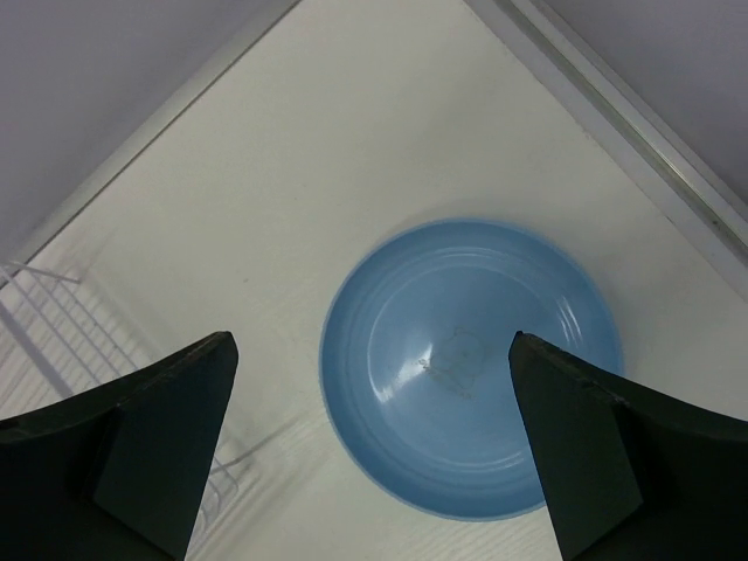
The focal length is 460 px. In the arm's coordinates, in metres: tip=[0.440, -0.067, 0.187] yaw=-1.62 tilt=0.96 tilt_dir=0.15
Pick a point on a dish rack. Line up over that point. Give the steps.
Dish rack: at (66, 344)
Going straight down, the gripper lands at: (444, 326)
Offset right in the image ≈ -0.349 m
Offset up in the image ≈ -0.018 m
Image right, in the arm's axes = (cos(yaw), sin(yaw)) = (cos(-1.62), sin(-1.62)) = (-0.049, -0.999)
Image up, in the arm's axes = (-sin(yaw), cos(yaw)) = (0.999, -0.049)
Move = offset right × image right + offset up × image up = -0.349 × (-0.049, -0.999) + (-0.018) × (0.999, -0.049) = (-0.001, 0.350) m
Target = tip + move = (0.440, -0.067) + (-0.001, 0.350) = (0.439, 0.283) m
Distance to move = √((-0.001)² + 0.350²) = 0.350 m
Already lined up (within 0.02 m)? 0.350 ≥ 0.02, so no
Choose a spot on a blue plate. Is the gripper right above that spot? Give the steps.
Blue plate: at (424, 320)
Going straight down, the gripper lands at: (444, 326)
Offset right in the image ≈ -0.013 m
Offset up in the image ≈ 0.004 m
Image right, in the arm's axes = (cos(yaw), sin(yaw)) = (cos(-1.62), sin(-1.62)) = (-0.049, -0.999)
Image up, in the arm's axes = (-sin(yaw), cos(yaw)) = (0.999, -0.049)
Move = offset right × image right + offset up × image up = -0.013 × (-0.049, -0.999) + 0.004 × (0.999, -0.049) = (0.005, 0.013) m
Target = tip + move = (0.440, -0.067) + (0.005, 0.013) = (0.445, -0.054) m
Distance to move = √(0.005² + 0.013²) = 0.014 m
Lined up (within 0.02 m)? 0.014 < 0.02, so yes
